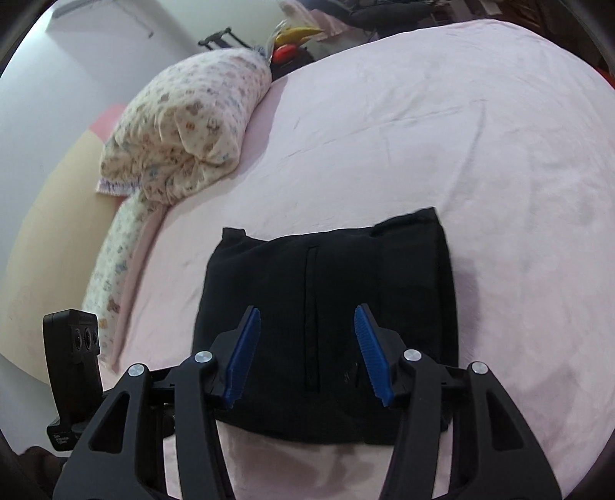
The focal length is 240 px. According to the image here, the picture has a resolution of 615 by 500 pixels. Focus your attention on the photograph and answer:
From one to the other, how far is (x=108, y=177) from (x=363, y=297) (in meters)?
0.817

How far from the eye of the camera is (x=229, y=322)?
0.695 feet

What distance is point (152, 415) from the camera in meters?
0.050

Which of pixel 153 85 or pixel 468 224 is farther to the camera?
pixel 153 85

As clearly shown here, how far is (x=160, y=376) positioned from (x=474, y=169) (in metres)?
0.339

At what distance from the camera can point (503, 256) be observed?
0.170 m

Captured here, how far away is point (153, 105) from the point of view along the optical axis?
1.332 ft

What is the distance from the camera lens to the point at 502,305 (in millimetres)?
153

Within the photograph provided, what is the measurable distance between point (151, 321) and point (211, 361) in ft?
1.702

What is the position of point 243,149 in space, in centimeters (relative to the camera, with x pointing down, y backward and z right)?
(-27.5, -59.1, -17.0)

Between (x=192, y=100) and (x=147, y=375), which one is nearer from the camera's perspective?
(x=147, y=375)

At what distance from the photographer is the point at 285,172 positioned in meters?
0.426

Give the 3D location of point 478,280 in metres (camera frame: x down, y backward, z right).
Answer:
(0.028, -0.177, 0.160)

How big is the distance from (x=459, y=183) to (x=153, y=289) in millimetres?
660

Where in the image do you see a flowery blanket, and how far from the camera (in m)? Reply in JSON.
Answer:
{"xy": [185, 127], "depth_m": 0.431}

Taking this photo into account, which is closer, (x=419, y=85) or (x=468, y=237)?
(x=468, y=237)

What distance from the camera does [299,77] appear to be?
0.709 m

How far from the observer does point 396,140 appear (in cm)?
31.6
